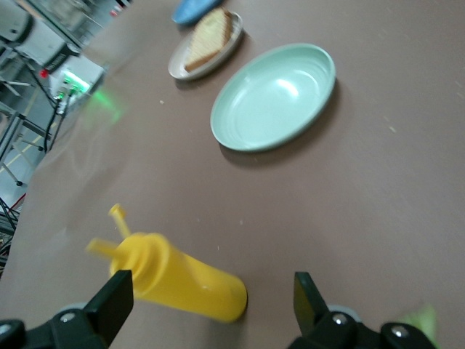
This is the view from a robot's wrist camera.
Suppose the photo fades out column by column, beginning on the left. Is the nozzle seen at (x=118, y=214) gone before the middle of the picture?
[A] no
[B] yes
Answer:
[B]
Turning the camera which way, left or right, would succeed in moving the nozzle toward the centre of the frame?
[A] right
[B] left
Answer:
[B]
